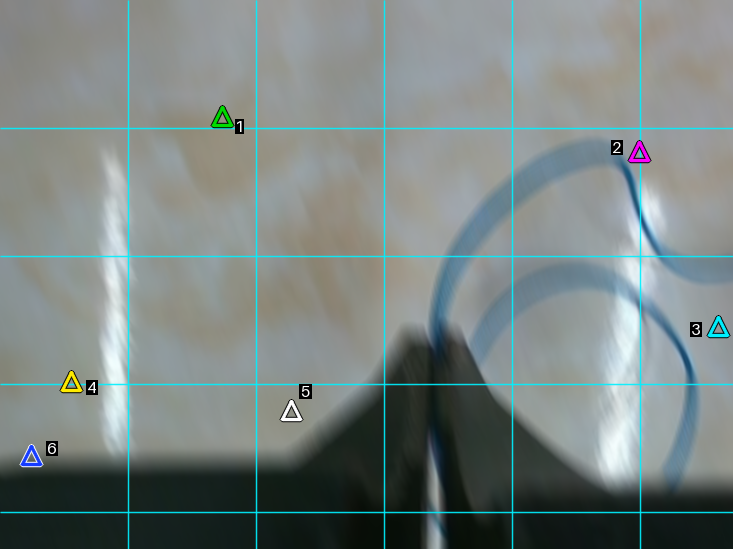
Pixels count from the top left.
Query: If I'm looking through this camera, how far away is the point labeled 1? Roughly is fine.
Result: 190 mm.
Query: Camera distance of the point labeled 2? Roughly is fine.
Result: 188 mm.
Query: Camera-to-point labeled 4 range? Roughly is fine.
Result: 205 mm.
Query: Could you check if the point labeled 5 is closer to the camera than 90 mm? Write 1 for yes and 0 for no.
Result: 0
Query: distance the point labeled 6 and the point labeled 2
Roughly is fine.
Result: 205 mm.
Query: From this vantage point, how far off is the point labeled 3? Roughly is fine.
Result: 196 mm.
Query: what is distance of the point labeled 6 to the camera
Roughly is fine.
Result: 209 mm.
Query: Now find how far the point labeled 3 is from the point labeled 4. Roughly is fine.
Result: 199 mm.
